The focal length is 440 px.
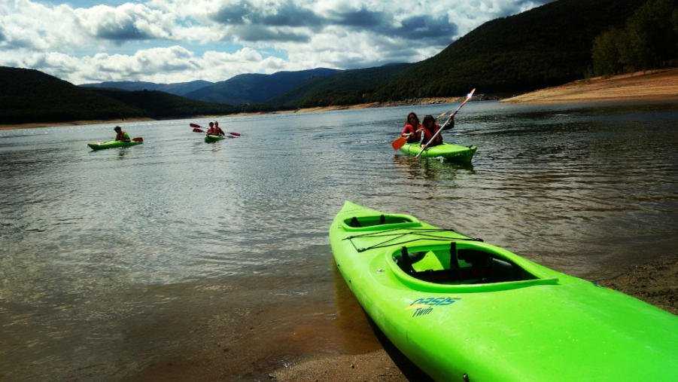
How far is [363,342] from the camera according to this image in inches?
166

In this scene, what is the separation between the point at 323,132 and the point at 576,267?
111 ft

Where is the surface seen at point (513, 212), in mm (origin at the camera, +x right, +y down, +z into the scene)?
(3263, 394, 8258)

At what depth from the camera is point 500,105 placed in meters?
72.4

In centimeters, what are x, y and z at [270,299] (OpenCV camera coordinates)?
(-83, 132, 537)

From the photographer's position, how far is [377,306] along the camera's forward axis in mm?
4004

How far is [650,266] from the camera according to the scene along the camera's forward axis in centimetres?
517

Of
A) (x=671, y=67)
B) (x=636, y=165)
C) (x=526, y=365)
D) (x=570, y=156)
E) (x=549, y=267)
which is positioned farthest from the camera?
(x=671, y=67)

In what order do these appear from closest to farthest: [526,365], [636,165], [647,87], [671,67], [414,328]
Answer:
1. [526,365]
2. [414,328]
3. [636,165]
4. [647,87]
5. [671,67]

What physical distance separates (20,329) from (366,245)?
4.00m

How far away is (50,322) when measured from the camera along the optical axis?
5098mm

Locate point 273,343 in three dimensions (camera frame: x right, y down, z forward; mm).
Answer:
(-643, 1493, 4340)

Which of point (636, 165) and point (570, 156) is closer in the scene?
point (636, 165)

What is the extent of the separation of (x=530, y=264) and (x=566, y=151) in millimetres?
13516

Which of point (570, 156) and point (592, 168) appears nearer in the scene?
point (592, 168)

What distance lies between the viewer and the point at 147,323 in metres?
4.97

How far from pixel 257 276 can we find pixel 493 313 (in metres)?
3.71

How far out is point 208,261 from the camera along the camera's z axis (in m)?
6.83

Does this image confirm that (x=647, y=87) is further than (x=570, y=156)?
Yes

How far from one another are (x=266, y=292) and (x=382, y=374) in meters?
2.33

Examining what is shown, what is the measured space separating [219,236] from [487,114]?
1796 inches

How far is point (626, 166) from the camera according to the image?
11594mm

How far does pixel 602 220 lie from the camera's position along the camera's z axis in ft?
23.8
